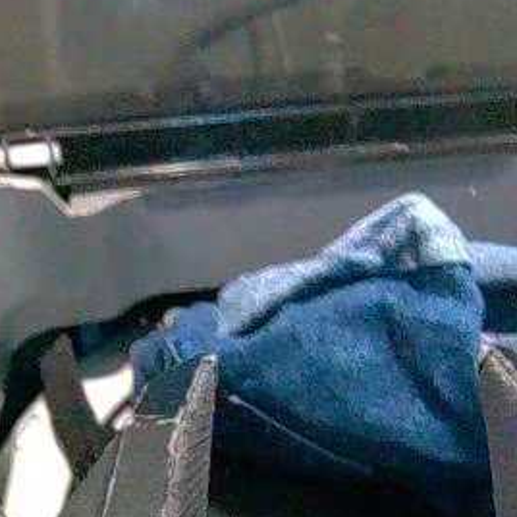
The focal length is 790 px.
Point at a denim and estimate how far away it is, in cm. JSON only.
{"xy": [346, 346], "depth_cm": 25.7}
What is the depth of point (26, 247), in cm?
40.3
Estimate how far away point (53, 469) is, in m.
0.372
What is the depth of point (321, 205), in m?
0.436
